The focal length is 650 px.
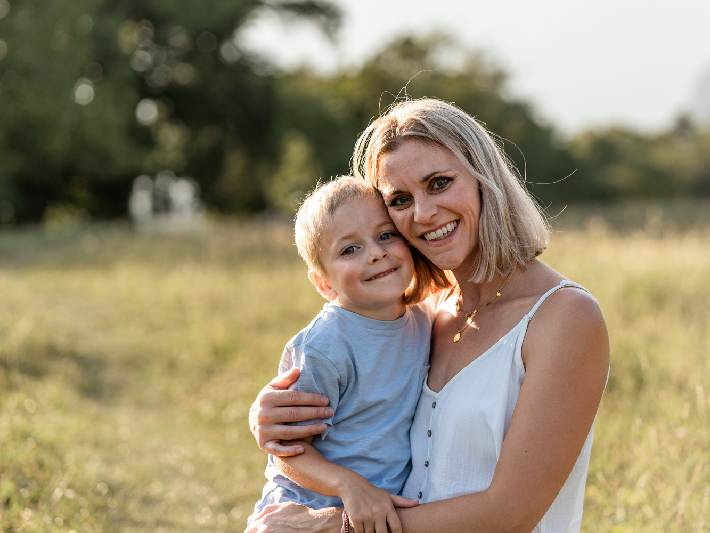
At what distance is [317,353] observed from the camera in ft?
7.05

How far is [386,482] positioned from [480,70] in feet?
105

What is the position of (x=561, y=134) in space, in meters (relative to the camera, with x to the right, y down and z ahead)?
(13.01, -8.36, 41.00)

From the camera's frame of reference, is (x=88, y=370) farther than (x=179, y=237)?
No

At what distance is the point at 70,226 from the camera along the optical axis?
19284mm

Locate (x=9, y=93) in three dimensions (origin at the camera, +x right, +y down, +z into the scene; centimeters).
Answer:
(-859, -432, 1606)

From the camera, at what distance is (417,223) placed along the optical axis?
224 cm

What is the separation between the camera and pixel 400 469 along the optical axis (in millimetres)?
2232

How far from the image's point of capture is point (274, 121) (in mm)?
25275

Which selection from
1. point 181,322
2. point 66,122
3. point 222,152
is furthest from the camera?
point 222,152

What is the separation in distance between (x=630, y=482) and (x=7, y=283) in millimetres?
9661

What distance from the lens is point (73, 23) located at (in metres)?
17.2

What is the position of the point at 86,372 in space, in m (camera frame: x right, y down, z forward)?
(-2.90, 1.15, 6.98)

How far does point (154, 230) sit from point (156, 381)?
443 inches

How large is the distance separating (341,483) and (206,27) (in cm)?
2365

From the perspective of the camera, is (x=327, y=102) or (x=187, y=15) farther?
(x=327, y=102)

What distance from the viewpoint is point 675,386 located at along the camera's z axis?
15.9ft

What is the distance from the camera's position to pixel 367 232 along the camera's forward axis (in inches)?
90.7

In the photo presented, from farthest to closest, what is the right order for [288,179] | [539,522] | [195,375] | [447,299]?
[288,179]
[195,375]
[447,299]
[539,522]

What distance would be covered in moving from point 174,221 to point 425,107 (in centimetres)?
1833

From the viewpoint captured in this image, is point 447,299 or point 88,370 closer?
point 447,299

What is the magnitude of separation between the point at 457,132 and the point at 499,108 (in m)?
32.4

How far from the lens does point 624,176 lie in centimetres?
4181
